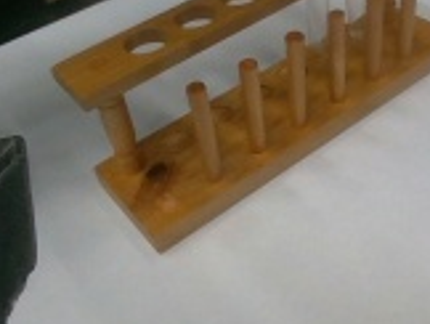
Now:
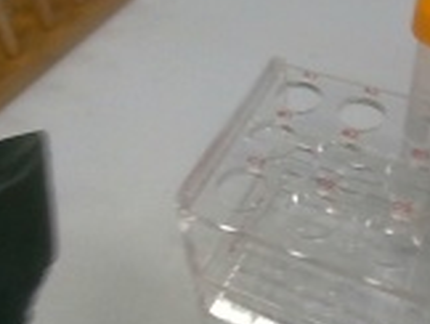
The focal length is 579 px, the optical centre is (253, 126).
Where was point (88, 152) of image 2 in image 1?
[401, 216]
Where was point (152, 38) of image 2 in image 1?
out of view
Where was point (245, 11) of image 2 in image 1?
out of view
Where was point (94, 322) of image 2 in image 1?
out of view
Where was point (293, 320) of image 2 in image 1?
out of view
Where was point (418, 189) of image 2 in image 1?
out of view
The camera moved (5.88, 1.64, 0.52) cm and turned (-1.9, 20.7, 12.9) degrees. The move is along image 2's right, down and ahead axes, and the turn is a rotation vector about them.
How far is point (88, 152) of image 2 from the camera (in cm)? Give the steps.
Match in image 1: (401, 216)
Lens distortion: small
Without the rotation = (401, 216) rotated by (1.9, -20.7, -12.9) degrees = (204, 183)
Parallax in x = 204 - 88 = 116 px
Pixels from centre = 204 - 253 = -49 px
Depth = (focal length · move right - pixels from centre · move ahead) / parallax = (579 · 5.88 - (-49) · 0.52) / 116 = (3404.52 - (-25.48)) / 116 = 3430 / 116 = 29.6 cm
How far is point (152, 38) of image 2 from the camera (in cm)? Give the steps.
Match in image 1: out of view, so can't triangulate
Depth ≈ 36.5 cm
